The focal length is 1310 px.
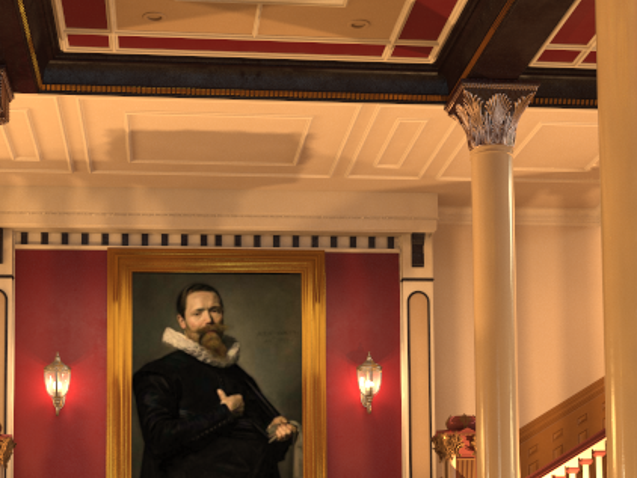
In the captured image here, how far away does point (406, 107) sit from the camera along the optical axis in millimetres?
12955

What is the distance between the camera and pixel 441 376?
15.9 metres

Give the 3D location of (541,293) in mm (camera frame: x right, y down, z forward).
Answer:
(2761, 674, 16270)

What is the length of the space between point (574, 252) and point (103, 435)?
6173 millimetres

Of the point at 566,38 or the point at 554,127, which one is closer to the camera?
the point at 566,38

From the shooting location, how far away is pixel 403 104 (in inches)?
505

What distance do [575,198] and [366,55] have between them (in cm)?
553

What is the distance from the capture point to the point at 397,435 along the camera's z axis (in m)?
15.4

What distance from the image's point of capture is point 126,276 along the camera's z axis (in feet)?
50.6

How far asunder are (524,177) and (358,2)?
5345 millimetres

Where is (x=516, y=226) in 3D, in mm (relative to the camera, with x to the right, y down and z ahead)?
(2457, -133, 16442)

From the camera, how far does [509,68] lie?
1087cm

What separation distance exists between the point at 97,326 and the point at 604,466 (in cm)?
636

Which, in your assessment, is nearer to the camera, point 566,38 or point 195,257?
point 566,38

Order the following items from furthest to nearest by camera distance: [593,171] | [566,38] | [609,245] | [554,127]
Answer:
[593,171]
[554,127]
[566,38]
[609,245]

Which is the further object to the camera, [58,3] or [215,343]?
[215,343]

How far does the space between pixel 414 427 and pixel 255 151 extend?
12.4ft

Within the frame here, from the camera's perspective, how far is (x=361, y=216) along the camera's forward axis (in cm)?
1559

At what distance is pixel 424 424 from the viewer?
15.3 metres

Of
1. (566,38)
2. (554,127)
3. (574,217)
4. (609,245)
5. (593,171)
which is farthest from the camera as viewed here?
(574,217)

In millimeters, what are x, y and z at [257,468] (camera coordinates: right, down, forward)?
(-677, 2652, 15074)

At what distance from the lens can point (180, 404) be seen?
1516cm

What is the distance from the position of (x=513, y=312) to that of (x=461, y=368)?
204 inches
